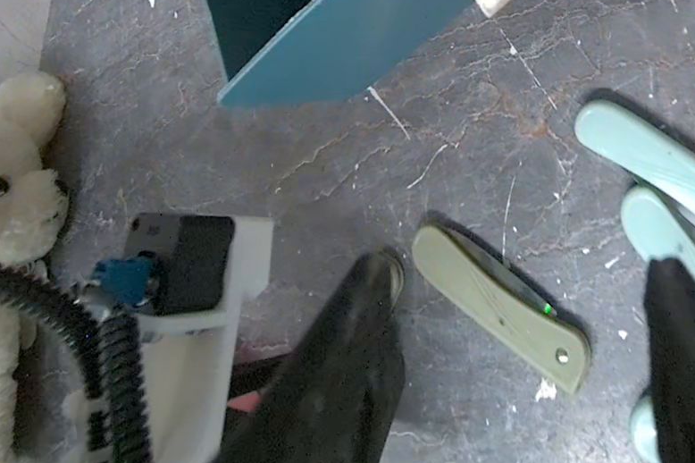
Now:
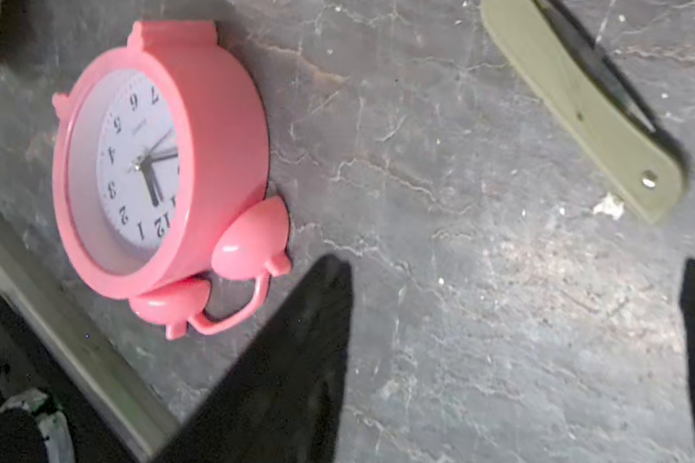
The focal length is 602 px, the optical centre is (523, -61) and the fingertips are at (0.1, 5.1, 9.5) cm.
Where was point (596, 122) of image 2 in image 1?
[514, 322]
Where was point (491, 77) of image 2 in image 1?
[437, 311]
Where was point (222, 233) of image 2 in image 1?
out of view
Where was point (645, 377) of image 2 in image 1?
out of view
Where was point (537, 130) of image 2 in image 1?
[479, 344]
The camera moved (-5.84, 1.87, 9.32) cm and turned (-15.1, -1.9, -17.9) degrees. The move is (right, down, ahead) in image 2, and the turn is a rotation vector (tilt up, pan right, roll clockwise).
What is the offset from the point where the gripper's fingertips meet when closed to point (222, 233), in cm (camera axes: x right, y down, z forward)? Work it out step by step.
Match in image 1: out of view, so can't triangulate
Depth by eye ≈ 26.7 cm
Right of the camera ≈ -13.3 cm
Down from the camera ≈ 12.2 cm
Offset = (right, down, depth) − fingertips = (-13.3, 12.2, 26.7) − (0.1, 5.1, 9.5) = (-13.4, 7.1, 17.2) cm
Between the fingers? no
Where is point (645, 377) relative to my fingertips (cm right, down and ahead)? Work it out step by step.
Match in image 1: out of view, so can't triangulate
Depth by eye ≈ 20.4 cm
Right of the camera ≈ 4.2 cm
Down from the camera ≈ 13.9 cm
Offset = (right, down, depth) − fingertips = (4.2, 13.9, 20.4) − (0.1, 5.1, 9.5) = (4.1, 8.8, 10.9) cm
Between the fingers? no
